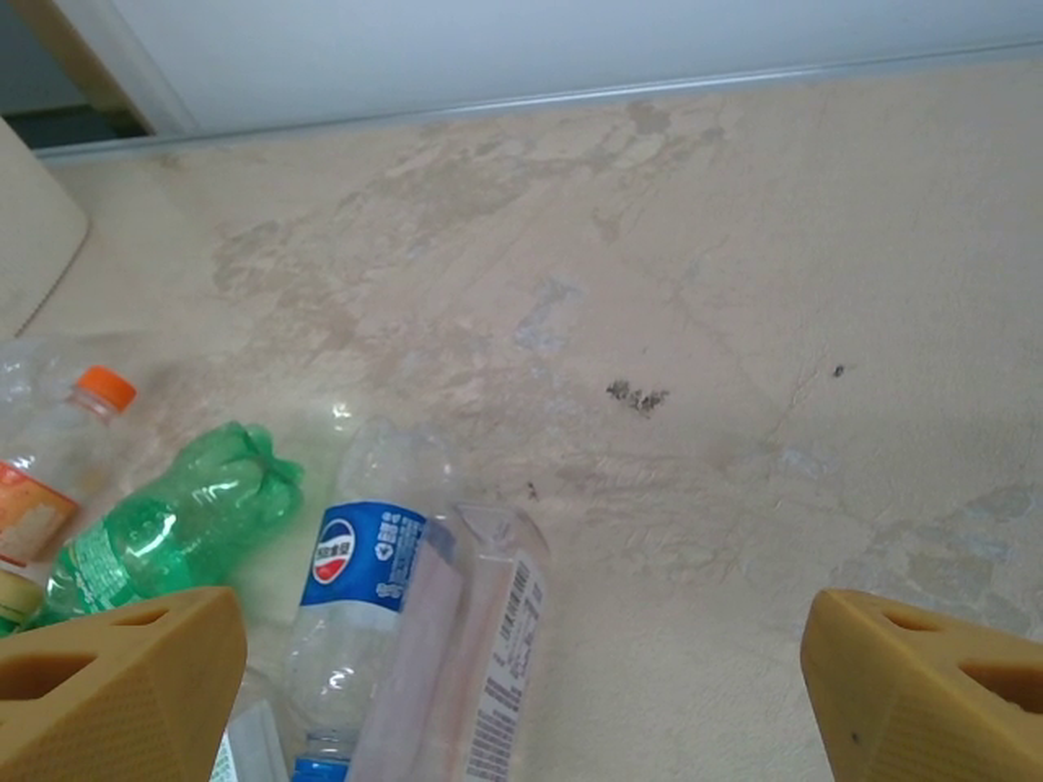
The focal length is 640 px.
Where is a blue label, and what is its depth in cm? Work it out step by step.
Position in the image: (367, 544)
Edges: (353, 598), (378, 503)
Size in pixels = sqrt((378 - 353)^2 + (598 - 503)^2) = 98 px
Real size: about 3.8 cm
Distance = focal length * real size / size in pixels = 640 * 3.8 / 98 = 24.8 cm
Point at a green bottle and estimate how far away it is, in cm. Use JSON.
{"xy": [175, 536], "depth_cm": 29.1}
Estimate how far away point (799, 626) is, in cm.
25.6
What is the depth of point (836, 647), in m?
0.085
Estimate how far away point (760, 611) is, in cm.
26.3
